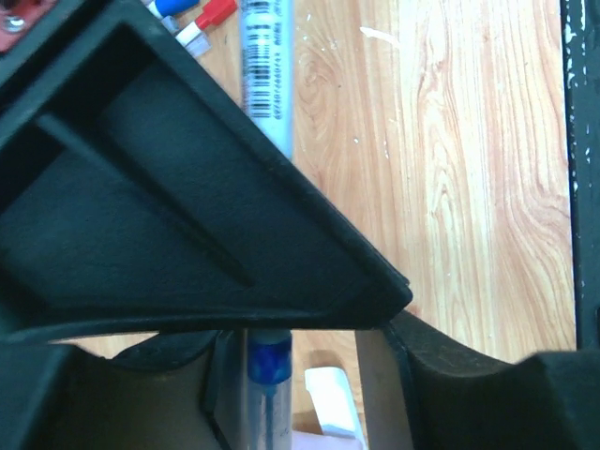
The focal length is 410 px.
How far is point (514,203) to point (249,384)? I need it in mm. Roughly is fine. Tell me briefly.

Straight line: 247 mm.

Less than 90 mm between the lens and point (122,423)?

yes

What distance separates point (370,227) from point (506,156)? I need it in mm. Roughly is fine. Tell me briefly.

The distance is about 108 mm.

